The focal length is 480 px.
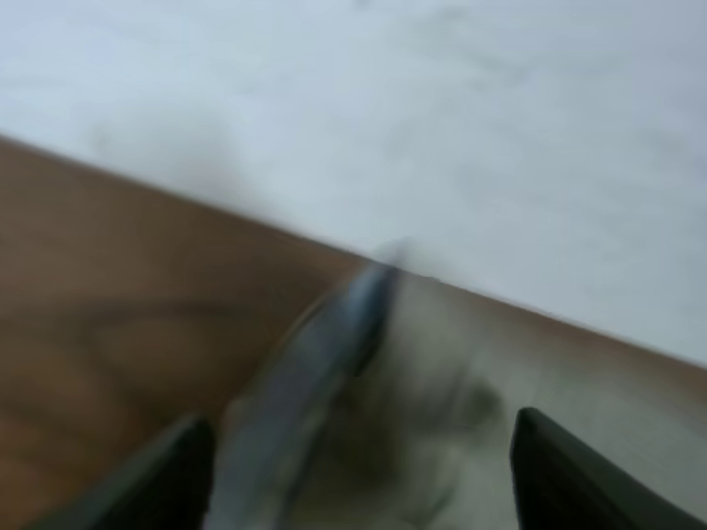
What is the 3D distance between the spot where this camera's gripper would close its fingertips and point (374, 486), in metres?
0.15

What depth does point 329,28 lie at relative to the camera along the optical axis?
0.21 metres

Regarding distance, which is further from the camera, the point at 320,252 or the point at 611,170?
the point at 320,252

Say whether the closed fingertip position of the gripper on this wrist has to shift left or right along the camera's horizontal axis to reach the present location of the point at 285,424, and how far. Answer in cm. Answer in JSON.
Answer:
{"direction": "left", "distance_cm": 3.1}

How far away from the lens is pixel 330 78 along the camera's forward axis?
0.753ft

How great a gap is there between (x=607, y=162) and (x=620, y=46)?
63 millimetres

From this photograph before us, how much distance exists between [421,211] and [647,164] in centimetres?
12.1

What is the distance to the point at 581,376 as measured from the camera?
32.5 cm

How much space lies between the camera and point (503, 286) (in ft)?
1.09

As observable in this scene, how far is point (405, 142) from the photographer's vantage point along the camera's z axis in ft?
0.83

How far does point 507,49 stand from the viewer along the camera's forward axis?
0.21 meters

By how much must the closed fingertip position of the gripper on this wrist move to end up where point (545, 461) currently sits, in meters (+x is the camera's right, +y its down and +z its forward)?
(0.031, -0.003, -0.021)

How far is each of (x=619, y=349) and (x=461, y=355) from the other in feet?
0.49

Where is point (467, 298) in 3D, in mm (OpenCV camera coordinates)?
(78, 23, 326)

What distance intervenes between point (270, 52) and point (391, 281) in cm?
15.2

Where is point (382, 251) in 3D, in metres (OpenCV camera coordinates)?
(0.019, -0.009, 0.315)

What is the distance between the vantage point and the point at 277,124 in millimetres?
251

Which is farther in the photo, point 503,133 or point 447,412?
point 447,412

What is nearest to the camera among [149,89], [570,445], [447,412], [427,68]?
[570,445]

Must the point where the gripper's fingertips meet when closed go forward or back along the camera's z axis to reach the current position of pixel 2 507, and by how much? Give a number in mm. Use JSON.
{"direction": "forward", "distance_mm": 72}

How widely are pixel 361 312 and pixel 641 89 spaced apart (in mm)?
180

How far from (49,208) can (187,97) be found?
0.09 metres

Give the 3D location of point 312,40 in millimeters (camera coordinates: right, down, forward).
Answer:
(-18, -102, 217)

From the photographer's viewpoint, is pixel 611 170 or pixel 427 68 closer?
pixel 427 68

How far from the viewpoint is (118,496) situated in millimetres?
67

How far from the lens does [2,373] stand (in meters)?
0.19

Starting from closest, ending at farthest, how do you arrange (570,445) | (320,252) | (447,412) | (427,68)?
(570,445) → (427,68) → (447,412) → (320,252)
